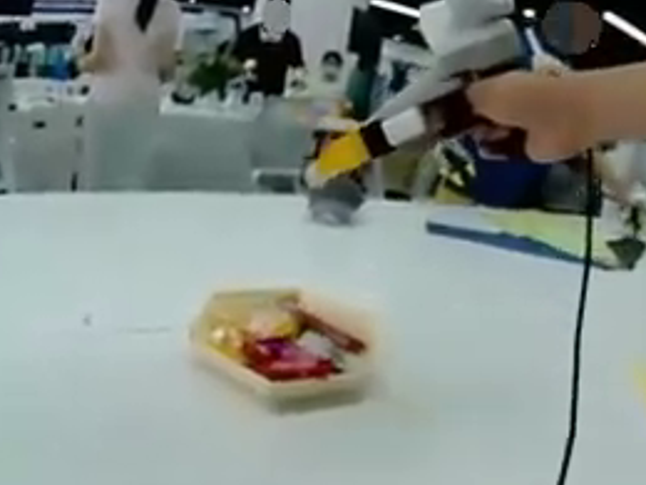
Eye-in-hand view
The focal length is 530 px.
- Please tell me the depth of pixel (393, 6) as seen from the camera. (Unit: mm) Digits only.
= 5573
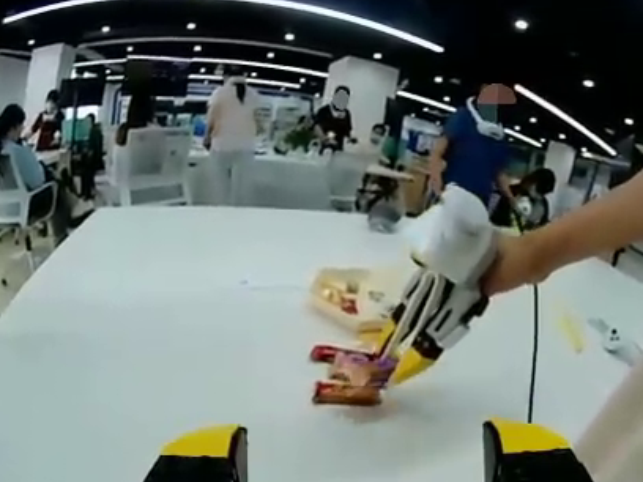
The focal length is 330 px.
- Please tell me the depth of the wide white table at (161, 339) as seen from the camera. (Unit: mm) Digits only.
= 438
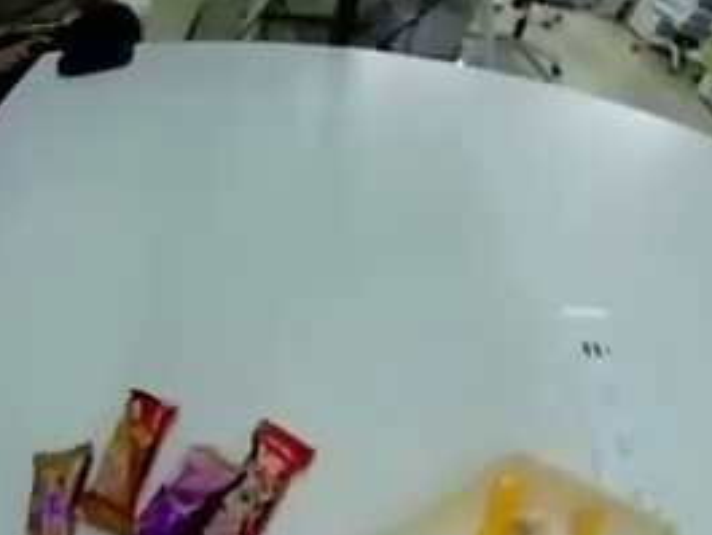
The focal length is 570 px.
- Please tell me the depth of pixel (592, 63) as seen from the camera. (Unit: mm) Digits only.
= 3167
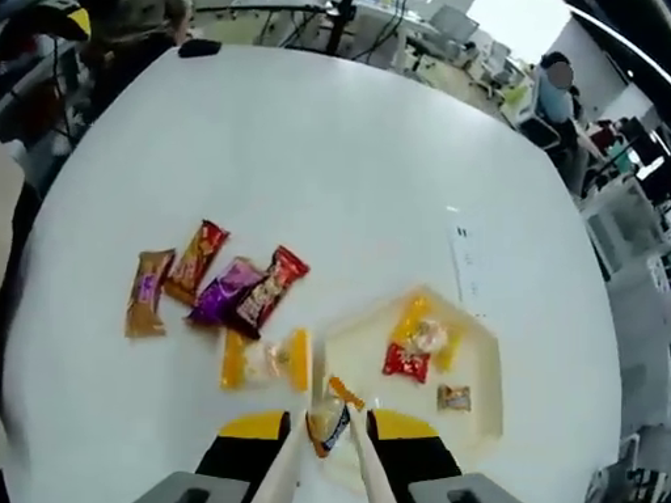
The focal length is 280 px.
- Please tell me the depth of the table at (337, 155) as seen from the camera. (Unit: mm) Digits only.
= 365
